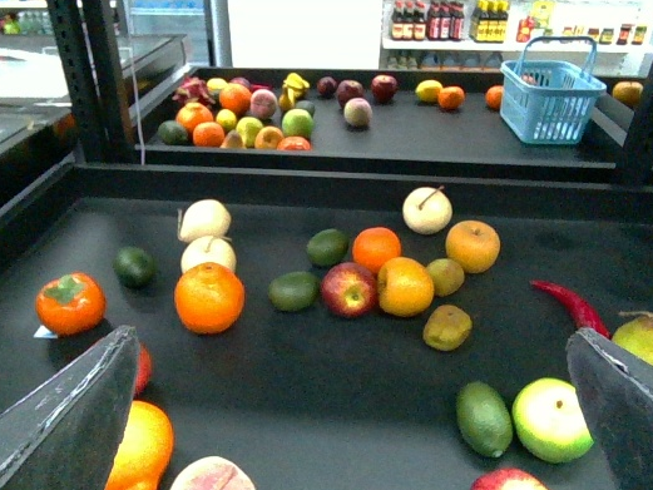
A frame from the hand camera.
From this vantage point, how far off is the avocado at (483, 417) in mm? Tell me briefly.
Answer: Maybe 546 mm.
Distance from camera: which is greater, the tray at (321, 409) or the lemon at (143, 451)? Answer in a sentence.
Answer: The tray, it's more distant.
What's the camera's distance to point (291, 80) in mm? Answer in a sentence.
Answer: It's 1702 mm away.
